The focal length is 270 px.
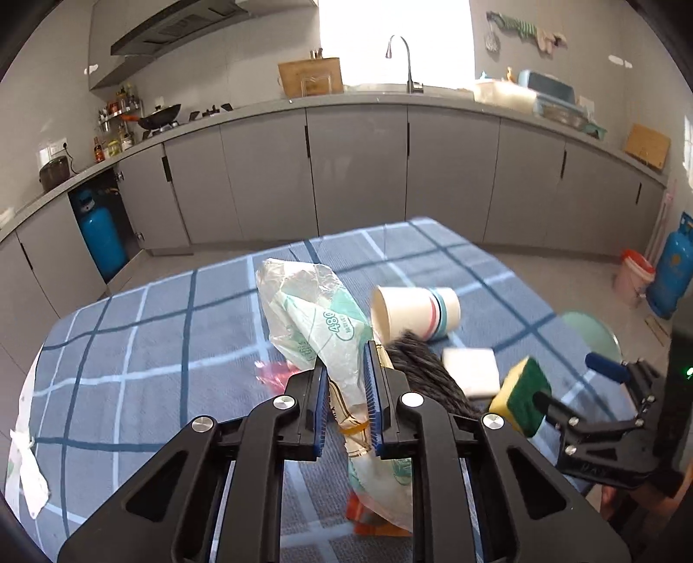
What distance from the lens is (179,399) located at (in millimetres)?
234

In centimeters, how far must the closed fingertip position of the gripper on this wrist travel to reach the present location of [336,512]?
14.3

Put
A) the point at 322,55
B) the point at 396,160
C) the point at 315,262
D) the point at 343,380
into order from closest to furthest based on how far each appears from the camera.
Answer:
the point at 343,380 → the point at 315,262 → the point at 396,160 → the point at 322,55

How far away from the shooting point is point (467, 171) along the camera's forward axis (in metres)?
1.03

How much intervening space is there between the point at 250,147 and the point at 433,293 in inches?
45.03

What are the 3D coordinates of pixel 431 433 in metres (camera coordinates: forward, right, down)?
(0.061, 0.023, 0.040)

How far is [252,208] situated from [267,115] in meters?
0.48

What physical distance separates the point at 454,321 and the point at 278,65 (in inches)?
62.59

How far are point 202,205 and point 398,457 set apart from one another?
151.3 cm

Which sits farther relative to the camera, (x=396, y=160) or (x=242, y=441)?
(x=396, y=160)

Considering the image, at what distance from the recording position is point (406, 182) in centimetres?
111.1

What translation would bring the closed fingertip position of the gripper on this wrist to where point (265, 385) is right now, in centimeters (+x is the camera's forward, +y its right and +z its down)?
(11.8, -7.8, 6.7)

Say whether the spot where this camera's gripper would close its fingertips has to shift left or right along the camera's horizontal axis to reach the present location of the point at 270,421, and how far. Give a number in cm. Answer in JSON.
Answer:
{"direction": "left", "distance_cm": 2.1}

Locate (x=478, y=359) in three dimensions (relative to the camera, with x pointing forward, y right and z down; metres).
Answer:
(0.232, 0.133, 0.074)

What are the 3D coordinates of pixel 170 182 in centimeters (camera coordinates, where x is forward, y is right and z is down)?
(117.8, -95.4, -56.6)

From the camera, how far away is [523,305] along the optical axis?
1.034 ft

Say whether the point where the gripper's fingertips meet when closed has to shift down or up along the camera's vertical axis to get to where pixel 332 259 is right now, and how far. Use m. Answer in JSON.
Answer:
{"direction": "up", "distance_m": 0.074}

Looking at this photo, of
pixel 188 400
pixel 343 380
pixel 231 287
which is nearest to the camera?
pixel 343 380

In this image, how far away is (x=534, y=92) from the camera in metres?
0.75

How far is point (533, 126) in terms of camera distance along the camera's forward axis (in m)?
0.82

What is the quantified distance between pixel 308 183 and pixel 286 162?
144mm

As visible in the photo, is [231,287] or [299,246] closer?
[231,287]

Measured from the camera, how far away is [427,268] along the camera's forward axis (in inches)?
15.57

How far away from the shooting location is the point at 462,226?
3.968ft

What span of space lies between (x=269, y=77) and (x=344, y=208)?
1.05 meters

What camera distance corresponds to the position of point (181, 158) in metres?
1.10

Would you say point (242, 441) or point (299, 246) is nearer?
point (242, 441)
